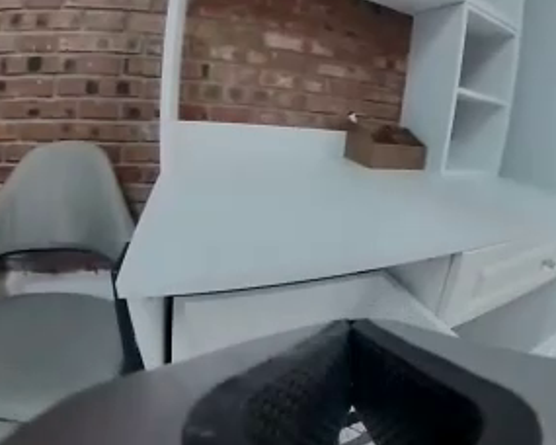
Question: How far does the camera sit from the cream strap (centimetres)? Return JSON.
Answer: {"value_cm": null}

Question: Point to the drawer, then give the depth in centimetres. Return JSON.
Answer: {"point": [274, 307], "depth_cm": 45.4}

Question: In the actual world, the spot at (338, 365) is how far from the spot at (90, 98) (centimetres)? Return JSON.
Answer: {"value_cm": 90.8}

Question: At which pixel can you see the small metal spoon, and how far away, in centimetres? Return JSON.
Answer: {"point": null, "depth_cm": null}

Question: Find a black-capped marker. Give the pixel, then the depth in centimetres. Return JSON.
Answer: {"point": null, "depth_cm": null}

